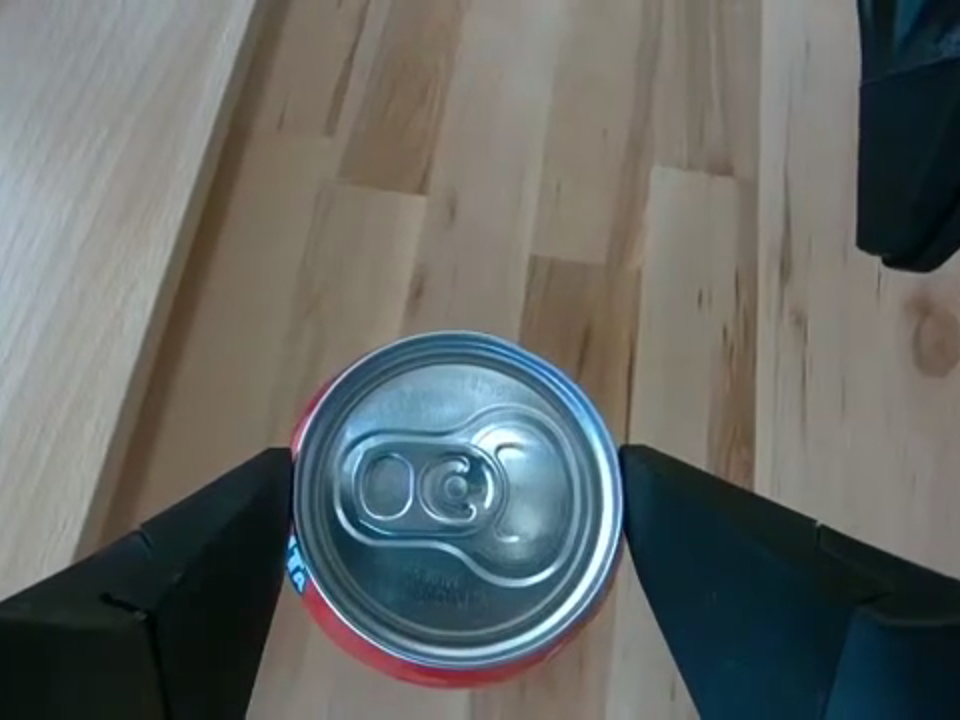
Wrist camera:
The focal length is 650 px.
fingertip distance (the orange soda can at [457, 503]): 0.2 in.
